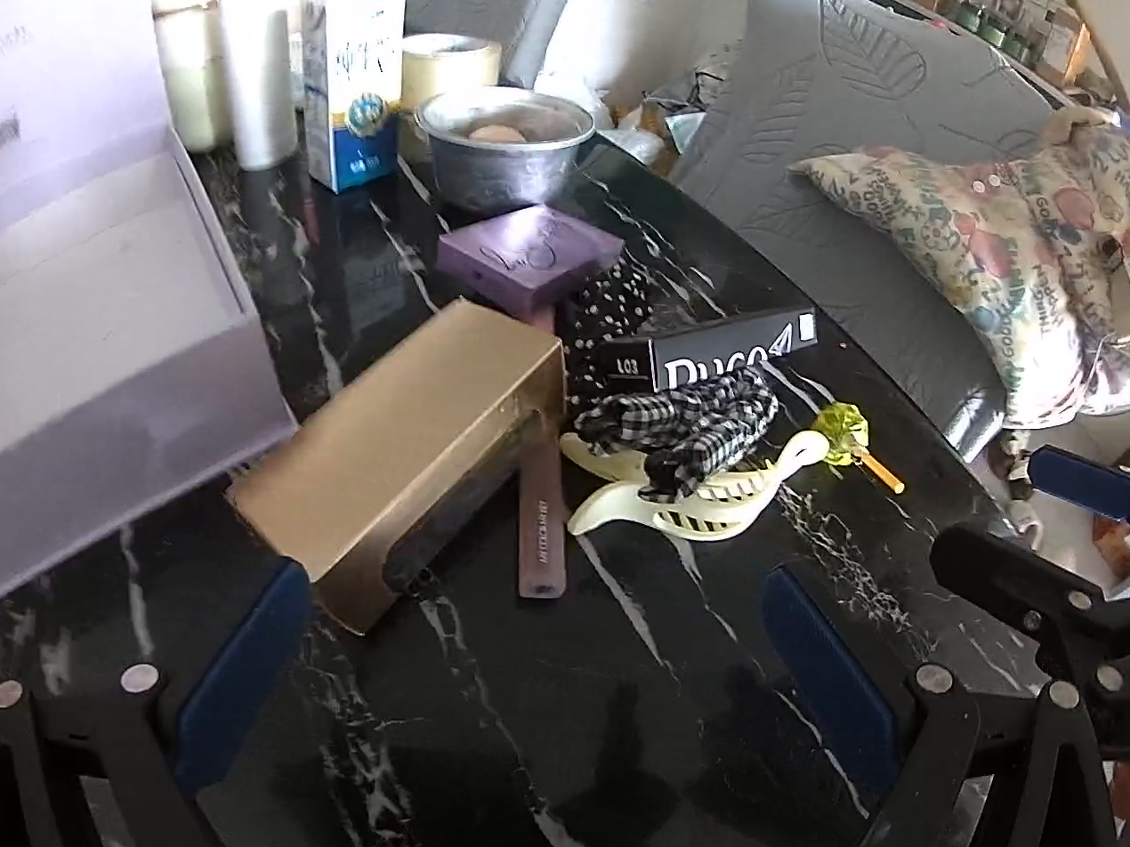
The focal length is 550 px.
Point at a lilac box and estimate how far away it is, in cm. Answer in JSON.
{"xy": [66, 360], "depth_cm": 19.2}
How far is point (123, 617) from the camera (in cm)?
13.5
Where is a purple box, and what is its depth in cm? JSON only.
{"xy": [530, 256], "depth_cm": 22.9}
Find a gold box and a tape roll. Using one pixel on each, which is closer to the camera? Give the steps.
Gold box: pixel (401, 457), depth: about 14.1 cm
Tape roll: pixel (441, 63), depth: about 37.0 cm
Comparison: 14.1 < 37.0
Closer: gold box
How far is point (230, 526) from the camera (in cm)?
16.4
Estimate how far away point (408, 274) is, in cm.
25.9
